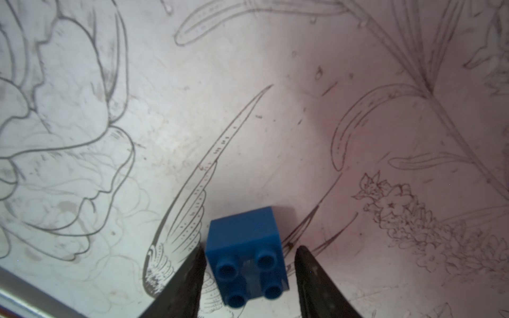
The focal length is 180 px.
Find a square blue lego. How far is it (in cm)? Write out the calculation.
Pixel: (242, 250)
Endpoints: (211, 267), (281, 250)
Size in pixels = √((281 - 211)² + (267 - 250)²) = 72 px
Physical size ≈ 3.0 cm
Distance from the camera = focal length × physical size / size in pixels = 180 × 3.0 / 72 = 7.5 cm
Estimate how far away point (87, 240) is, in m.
0.089
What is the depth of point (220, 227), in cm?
8.5
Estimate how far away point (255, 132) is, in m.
0.080
